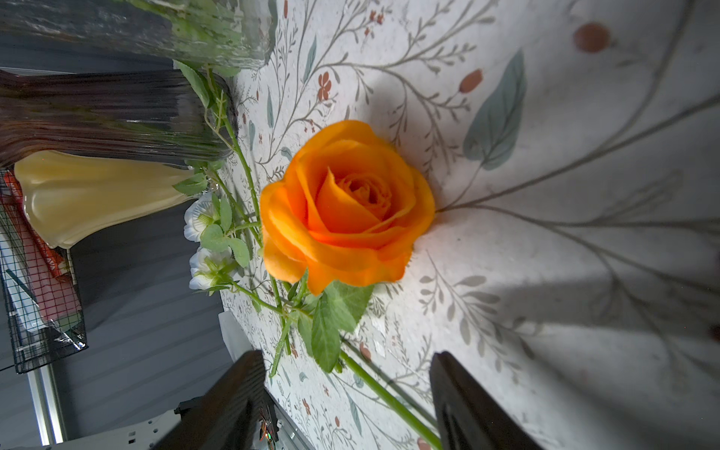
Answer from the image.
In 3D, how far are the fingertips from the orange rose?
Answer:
around 5.5 centimetres
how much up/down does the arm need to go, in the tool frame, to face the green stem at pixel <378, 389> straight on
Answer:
down: 7.3 centimetres
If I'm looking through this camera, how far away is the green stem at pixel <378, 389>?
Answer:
around 16.0 centimetres
